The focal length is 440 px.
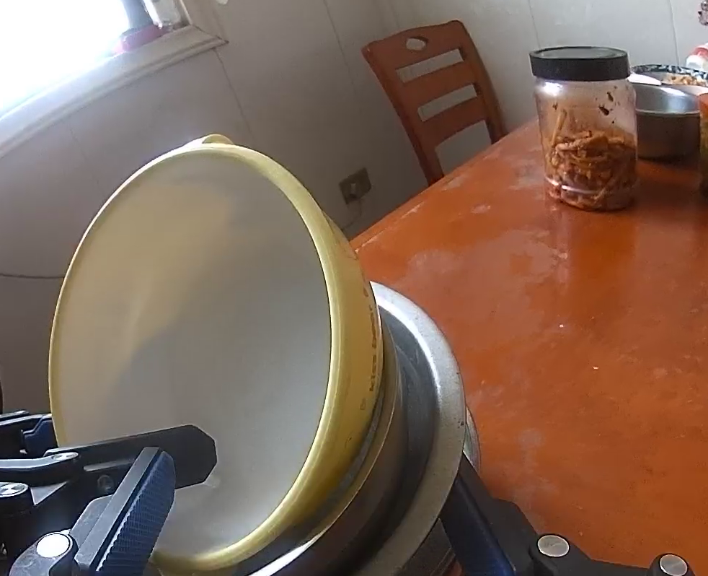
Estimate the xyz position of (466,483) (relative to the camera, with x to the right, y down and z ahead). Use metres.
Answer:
(0.027, 0.045, 0.095)

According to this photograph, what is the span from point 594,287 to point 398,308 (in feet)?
0.690

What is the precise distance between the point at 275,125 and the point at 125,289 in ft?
3.440

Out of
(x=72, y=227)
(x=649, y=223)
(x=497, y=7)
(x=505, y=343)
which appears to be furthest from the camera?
(x=497, y=7)

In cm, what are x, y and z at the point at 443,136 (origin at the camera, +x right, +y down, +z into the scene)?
(24.3, -40.6, 113.2)

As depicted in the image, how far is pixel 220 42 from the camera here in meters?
0.922

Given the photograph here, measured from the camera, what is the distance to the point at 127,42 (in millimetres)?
789

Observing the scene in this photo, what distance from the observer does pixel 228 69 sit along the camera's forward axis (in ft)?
3.146

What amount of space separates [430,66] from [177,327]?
1.239m

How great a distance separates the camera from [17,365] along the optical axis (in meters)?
0.734

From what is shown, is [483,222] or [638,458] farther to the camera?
[483,222]

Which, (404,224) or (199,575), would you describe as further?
(404,224)

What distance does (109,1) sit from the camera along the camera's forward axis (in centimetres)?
78.0

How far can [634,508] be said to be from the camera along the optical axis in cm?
15.4

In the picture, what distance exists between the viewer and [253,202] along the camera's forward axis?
13.0 centimetres

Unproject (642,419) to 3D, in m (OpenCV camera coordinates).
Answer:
(0.152, 0.063, 0.189)

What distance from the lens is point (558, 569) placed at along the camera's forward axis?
0.205ft

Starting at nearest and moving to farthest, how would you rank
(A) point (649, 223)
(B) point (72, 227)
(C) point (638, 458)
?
1. (C) point (638, 458)
2. (A) point (649, 223)
3. (B) point (72, 227)

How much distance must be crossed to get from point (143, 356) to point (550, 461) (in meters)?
0.187

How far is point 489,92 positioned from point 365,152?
0.435 meters

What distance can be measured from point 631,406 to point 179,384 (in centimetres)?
22.0

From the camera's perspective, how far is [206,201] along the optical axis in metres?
0.134

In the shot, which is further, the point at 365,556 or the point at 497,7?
the point at 497,7
